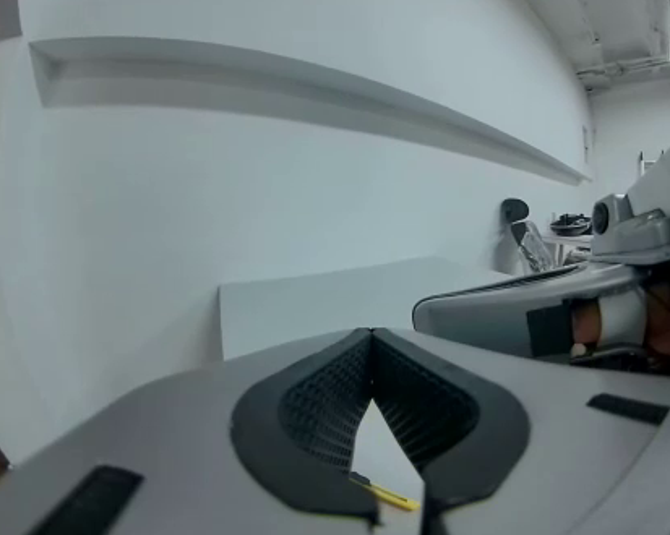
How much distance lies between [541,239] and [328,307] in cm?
172.6

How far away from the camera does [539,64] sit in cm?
121.4

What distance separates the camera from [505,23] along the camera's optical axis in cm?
93.0

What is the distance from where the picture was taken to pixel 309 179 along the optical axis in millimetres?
852

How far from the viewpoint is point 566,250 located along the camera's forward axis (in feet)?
6.634

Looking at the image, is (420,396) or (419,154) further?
(419,154)

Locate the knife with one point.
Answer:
(391,496)

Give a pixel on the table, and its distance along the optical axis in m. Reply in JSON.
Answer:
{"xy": [320, 292], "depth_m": 0.786}

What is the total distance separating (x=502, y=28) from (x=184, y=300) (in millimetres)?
2390

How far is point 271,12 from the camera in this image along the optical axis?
1.629 ft

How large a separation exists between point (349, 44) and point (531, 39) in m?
2.088

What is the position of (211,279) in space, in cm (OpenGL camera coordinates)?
(-41.2, -5.1, -80.6)

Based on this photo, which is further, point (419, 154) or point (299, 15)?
point (419, 154)

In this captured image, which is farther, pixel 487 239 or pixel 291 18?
pixel 487 239

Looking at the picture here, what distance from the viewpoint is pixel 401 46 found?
2.288ft

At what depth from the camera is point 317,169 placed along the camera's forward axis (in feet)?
2.802

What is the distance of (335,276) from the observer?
0.929 metres

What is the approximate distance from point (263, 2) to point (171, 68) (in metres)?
0.365

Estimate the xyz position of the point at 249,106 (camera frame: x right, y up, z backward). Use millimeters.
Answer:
(-307, 524, -694)
